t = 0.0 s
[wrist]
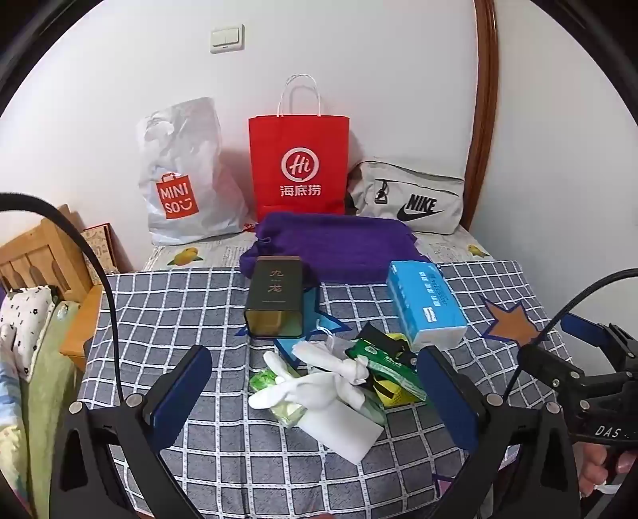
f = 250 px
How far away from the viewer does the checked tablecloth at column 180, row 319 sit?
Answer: Around 36 cm.
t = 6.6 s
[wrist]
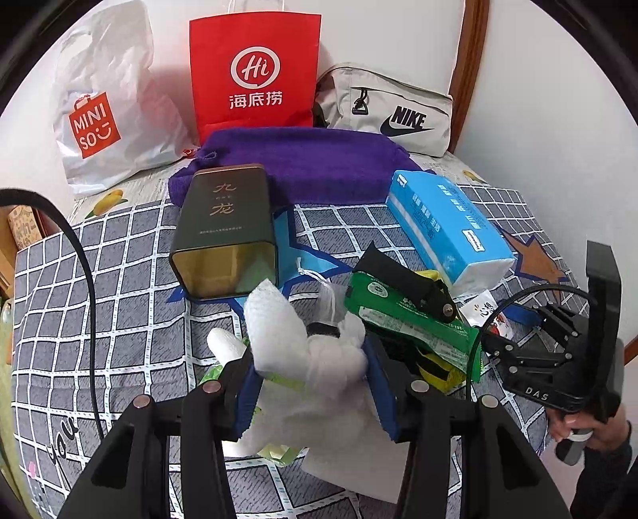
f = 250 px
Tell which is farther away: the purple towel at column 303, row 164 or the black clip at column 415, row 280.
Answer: Farther: the purple towel
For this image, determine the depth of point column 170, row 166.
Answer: 35 cm.
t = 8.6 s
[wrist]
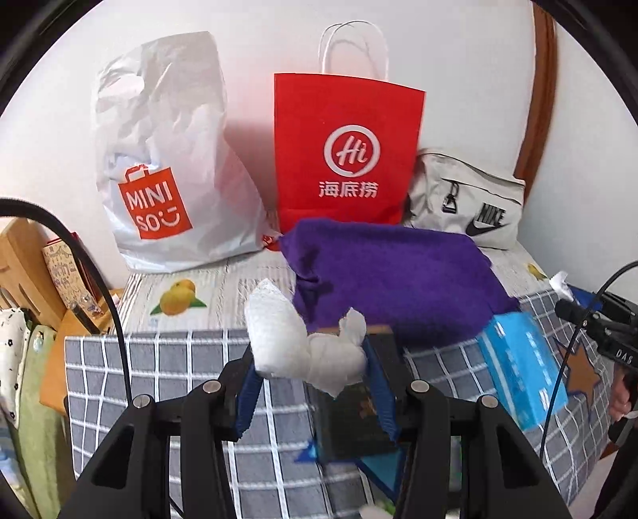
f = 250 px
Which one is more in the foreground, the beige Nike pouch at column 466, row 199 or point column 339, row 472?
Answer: Point column 339, row 472 is in front.
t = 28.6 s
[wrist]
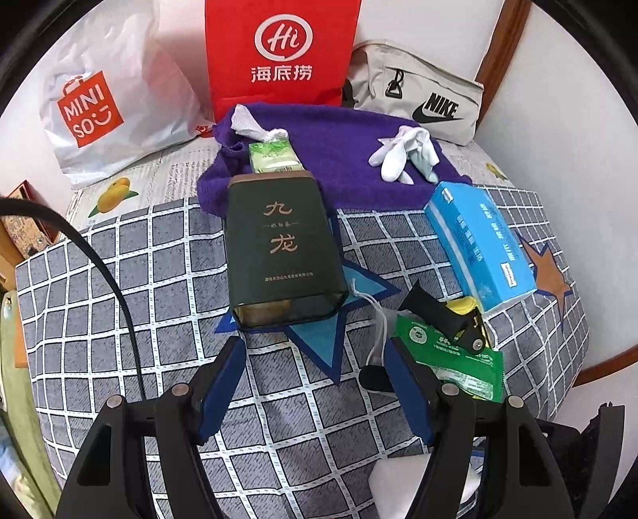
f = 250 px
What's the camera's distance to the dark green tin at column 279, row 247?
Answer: That's 16 cm.
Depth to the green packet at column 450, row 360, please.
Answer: Maybe 17 cm.
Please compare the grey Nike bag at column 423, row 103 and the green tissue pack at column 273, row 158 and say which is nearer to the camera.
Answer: The green tissue pack is nearer.
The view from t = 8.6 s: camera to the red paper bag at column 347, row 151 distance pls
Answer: It's roughly 33 cm from the lens.
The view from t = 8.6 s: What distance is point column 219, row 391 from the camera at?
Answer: The depth is 7 cm.
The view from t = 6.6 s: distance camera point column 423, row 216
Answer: I'd estimate 23 cm.
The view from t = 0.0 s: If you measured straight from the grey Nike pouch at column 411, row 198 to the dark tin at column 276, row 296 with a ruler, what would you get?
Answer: Around 45 cm.
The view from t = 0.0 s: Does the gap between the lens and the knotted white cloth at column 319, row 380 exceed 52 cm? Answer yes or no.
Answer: no
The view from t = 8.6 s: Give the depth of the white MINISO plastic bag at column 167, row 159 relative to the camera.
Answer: 21 cm, roughly.
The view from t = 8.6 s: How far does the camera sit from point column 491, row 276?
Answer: That's 34 cm.
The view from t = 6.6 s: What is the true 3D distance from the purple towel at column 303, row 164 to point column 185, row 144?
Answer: Best guess: 24 cm.
